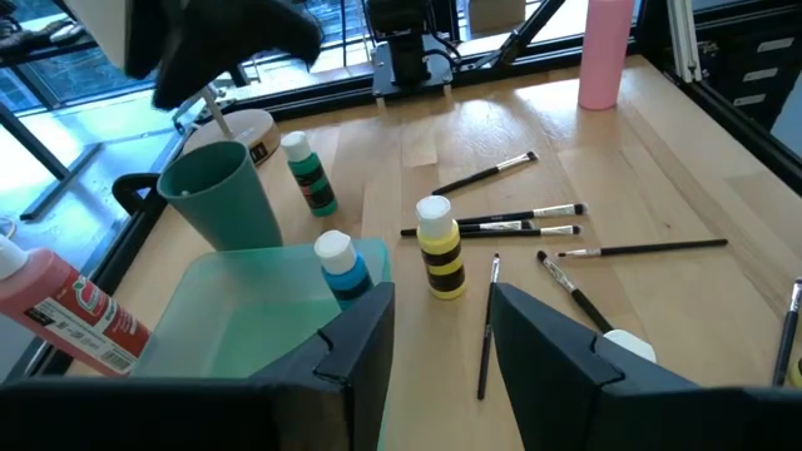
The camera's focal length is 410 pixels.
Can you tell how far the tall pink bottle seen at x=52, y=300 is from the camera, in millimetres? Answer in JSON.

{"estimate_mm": 291}

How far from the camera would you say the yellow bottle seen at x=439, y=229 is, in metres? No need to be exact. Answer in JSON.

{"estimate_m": 0.31}

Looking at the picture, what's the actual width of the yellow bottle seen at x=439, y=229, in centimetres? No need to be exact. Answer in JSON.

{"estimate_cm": 3}

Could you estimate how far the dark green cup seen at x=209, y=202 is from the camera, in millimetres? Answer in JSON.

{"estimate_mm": 351}

